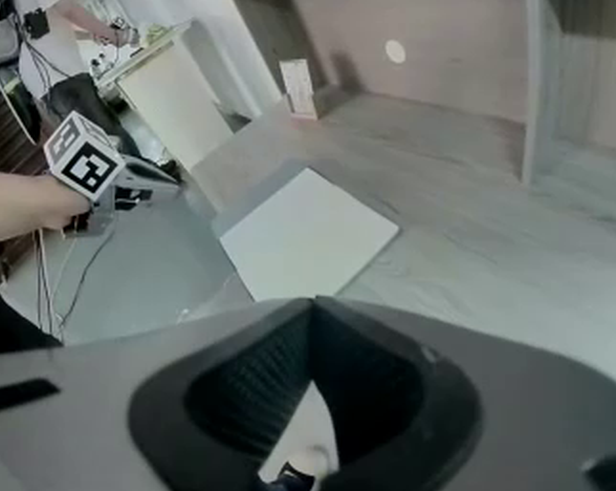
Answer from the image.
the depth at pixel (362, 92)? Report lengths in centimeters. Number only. 62.8
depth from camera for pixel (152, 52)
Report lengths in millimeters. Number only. 808
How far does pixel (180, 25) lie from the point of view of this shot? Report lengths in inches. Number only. 35.2
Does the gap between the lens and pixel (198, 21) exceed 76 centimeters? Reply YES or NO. YES
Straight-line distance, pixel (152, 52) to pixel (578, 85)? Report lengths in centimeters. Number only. 119.6
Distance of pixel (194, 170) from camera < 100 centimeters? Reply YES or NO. YES
